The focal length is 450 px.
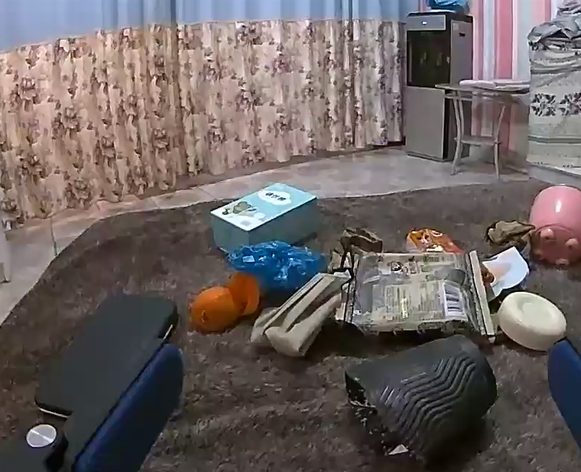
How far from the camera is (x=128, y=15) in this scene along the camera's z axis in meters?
2.065

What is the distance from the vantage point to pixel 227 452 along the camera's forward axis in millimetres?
257

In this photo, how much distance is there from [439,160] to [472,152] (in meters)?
0.242

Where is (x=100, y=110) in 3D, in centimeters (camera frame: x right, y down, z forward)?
(-103.4, -64.5, 217.7)

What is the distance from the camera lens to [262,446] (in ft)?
0.855

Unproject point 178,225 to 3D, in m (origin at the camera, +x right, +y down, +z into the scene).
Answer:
(-0.149, -0.013, 0.582)

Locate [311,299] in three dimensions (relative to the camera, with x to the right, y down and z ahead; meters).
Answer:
(0.016, 0.050, 0.349)

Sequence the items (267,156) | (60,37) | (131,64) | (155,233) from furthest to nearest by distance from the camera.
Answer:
(267,156)
(131,64)
(60,37)
(155,233)

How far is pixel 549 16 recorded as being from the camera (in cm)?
216.2

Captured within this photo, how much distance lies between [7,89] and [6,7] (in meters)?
0.424

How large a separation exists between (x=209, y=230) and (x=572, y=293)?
42.8 cm

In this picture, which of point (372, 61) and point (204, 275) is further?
point (372, 61)

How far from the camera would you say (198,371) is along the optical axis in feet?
1.078

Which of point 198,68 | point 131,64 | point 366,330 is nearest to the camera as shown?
point 366,330

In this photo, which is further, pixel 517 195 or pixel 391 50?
pixel 391 50

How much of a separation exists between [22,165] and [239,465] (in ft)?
7.646

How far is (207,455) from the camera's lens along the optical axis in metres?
0.255

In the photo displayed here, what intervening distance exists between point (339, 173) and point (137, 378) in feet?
8.703

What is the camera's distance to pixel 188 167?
8.533 feet

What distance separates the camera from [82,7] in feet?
6.326

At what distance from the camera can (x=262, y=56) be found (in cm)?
258.3

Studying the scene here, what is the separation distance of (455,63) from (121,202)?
226.4cm

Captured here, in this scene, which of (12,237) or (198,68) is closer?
(12,237)
